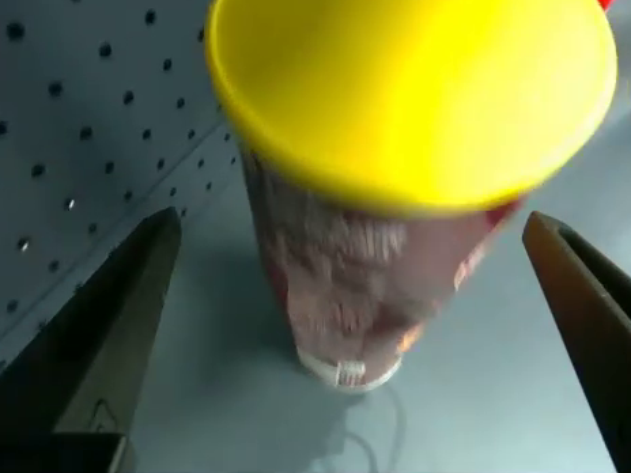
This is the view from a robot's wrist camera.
Of the two, the surface at x=486, y=306 and the surface at x=133, y=103, the farther is the surface at x=486, y=306.
Seen from the camera, the surface at x=370, y=192 lies at a depth of 6.8 centimetres.
Comparing the surface at x=95, y=442 and the surface at x=4, y=63, the smaller distance from the camera belongs to the surface at x=95, y=442.
The camera is separated from the surface at x=473, y=301 by 26.8 centimetres.
Measured from the camera, the surface at x=238, y=413 is 24.0 centimetres away.
